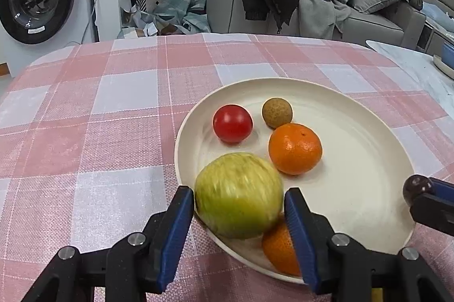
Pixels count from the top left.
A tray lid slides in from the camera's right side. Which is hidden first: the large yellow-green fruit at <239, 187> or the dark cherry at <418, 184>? the dark cherry
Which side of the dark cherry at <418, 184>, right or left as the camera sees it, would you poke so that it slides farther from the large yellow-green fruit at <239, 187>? left
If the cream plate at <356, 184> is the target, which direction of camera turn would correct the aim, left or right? right
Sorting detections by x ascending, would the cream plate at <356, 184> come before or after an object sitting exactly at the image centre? after
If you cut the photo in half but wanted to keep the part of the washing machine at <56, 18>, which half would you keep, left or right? left
